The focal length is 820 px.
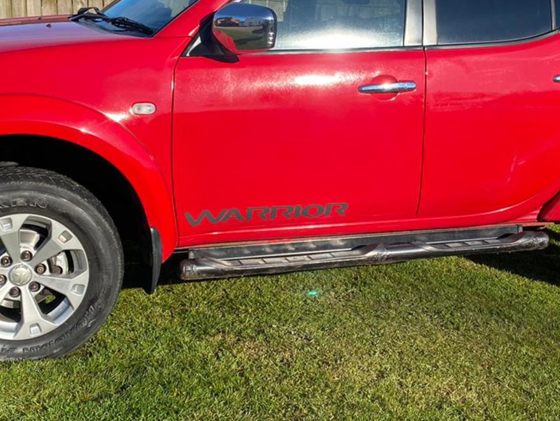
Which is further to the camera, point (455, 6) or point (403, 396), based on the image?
point (455, 6)

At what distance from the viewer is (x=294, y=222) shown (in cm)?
392

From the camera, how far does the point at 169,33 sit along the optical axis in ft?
12.0

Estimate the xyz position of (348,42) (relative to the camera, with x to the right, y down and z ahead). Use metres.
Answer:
(0.32, -0.79, 3.82)

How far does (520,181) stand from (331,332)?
50.0 inches

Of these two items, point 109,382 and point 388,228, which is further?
point 388,228

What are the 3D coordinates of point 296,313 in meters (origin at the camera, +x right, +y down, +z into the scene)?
(0.09, 0.51, 4.17)

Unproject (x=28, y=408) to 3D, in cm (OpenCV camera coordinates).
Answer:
(-95, 74, 322)

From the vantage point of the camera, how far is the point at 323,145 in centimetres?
379

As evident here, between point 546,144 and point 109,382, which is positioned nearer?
point 109,382

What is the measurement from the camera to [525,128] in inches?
161

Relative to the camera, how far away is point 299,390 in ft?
11.2

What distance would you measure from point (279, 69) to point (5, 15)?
10659mm

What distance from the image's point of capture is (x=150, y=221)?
145 inches

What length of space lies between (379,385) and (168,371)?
89 cm

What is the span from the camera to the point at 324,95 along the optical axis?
12.2 ft

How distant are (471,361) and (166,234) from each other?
4.86 ft

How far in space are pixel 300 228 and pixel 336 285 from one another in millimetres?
752

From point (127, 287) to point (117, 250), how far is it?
90cm

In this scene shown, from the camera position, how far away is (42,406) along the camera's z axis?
3242 mm

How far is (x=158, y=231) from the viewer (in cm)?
371
